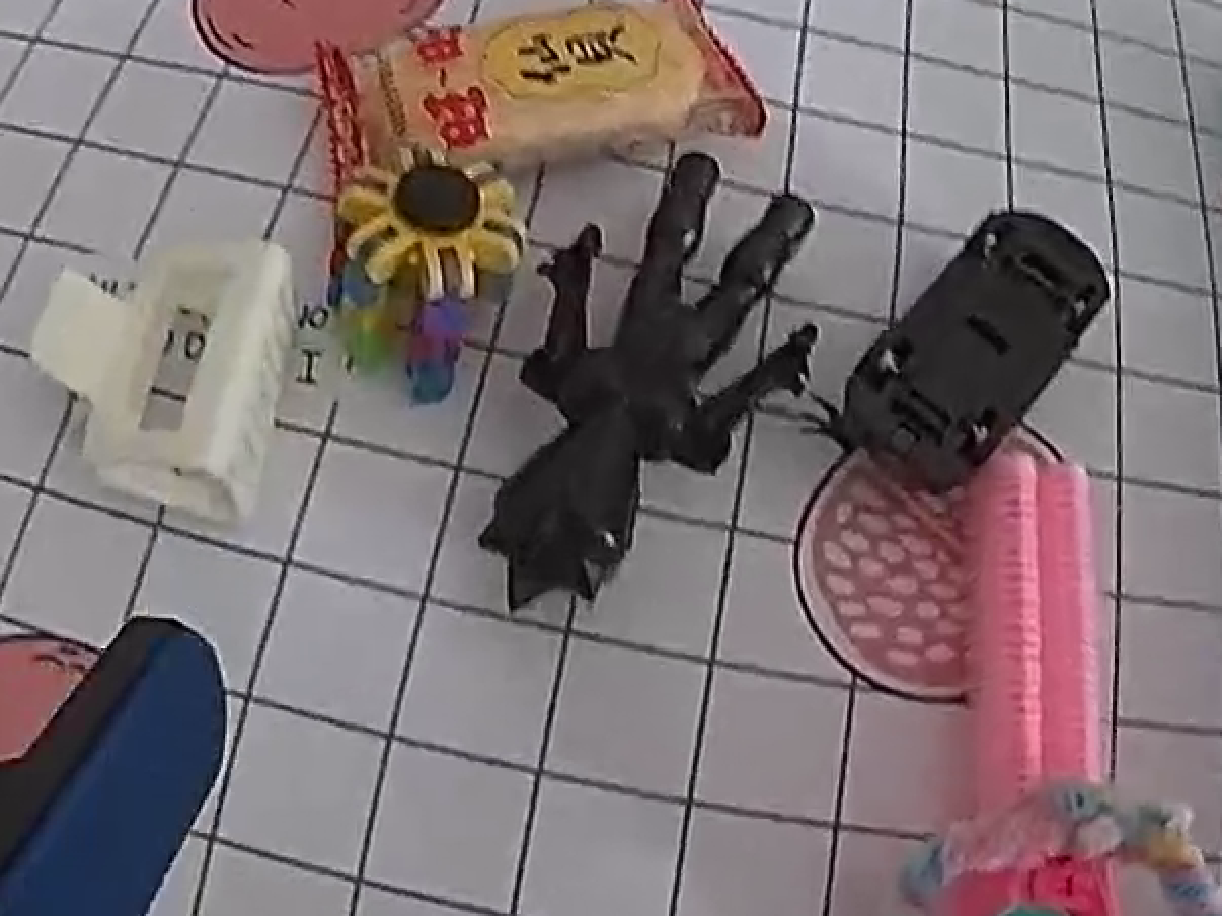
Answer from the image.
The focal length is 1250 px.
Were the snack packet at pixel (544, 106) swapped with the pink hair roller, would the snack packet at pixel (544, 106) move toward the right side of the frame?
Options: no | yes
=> yes
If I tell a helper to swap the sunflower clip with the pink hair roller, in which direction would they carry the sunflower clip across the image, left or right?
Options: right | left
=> right
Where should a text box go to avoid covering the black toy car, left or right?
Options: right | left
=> left
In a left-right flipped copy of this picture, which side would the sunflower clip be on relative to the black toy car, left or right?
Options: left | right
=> right
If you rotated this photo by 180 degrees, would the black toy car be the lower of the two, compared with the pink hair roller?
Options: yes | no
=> yes
